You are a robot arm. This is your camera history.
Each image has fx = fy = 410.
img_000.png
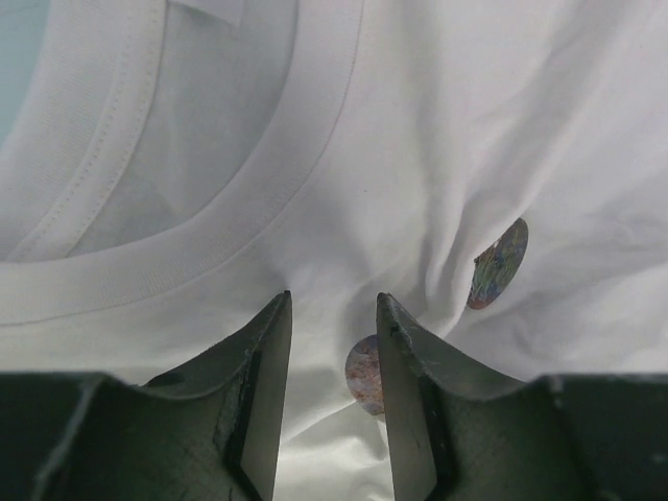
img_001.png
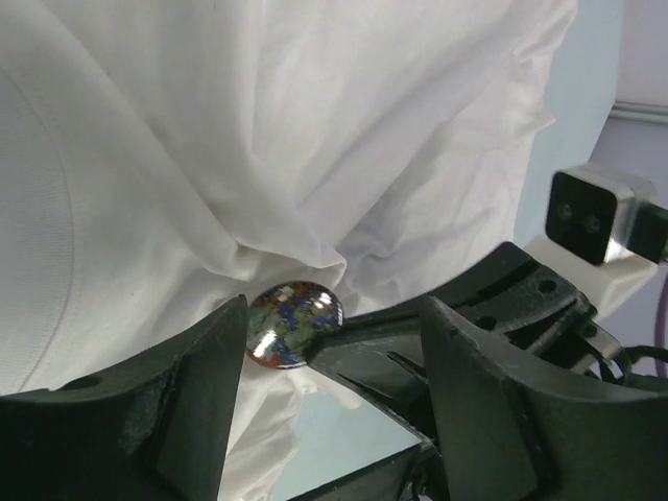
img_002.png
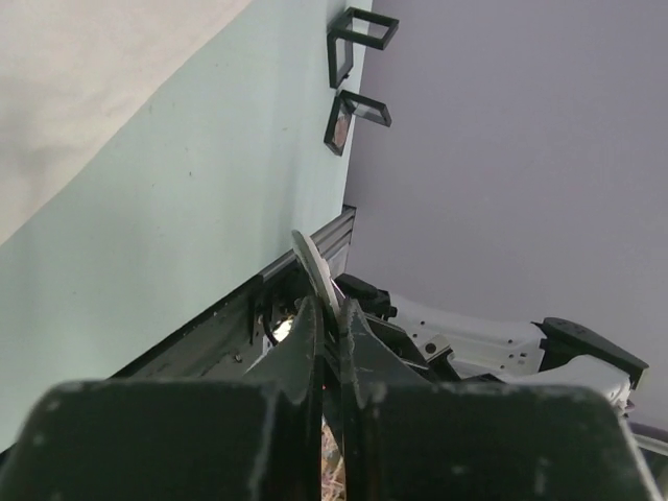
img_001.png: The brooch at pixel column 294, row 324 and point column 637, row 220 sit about 165 mm from each other.
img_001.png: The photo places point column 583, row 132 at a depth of 674 mm.
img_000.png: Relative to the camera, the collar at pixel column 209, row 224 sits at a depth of 131 mm.
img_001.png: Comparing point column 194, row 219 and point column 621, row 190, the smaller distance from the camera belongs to point column 194, row 219.
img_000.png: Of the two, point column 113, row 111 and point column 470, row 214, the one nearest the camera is point column 113, row 111.
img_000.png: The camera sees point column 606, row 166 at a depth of 198 mm.
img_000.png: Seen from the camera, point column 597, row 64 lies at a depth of 157 mm.
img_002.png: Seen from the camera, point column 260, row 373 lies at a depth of 81 mm.
